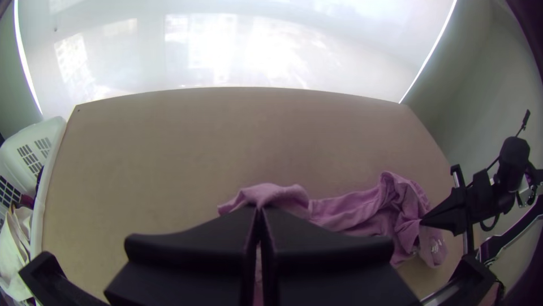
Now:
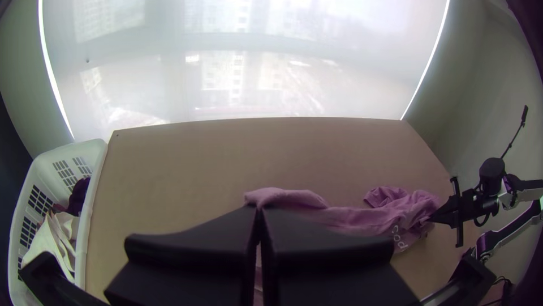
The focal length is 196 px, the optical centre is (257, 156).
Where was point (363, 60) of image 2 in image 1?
[365, 36]
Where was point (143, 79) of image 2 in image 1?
[117, 49]
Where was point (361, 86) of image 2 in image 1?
[361, 65]
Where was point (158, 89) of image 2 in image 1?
[134, 60]
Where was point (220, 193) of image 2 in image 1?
[196, 181]
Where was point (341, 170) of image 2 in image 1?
[346, 154]
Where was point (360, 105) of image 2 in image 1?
[358, 84]
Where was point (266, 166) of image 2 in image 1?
[256, 147]
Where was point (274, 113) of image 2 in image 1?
[264, 87]
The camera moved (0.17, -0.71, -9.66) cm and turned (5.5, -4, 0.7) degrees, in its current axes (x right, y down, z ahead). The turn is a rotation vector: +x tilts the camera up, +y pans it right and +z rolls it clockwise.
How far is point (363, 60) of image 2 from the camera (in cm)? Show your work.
Match in image 1: (365, 36)
Lens distortion: too large to triangulate
Depth by eye ~ 71.2 cm
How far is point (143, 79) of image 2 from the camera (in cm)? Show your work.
Match in image 1: (117, 49)
Lens distortion: too large to triangulate
Depth by eye ~ 59.0 cm
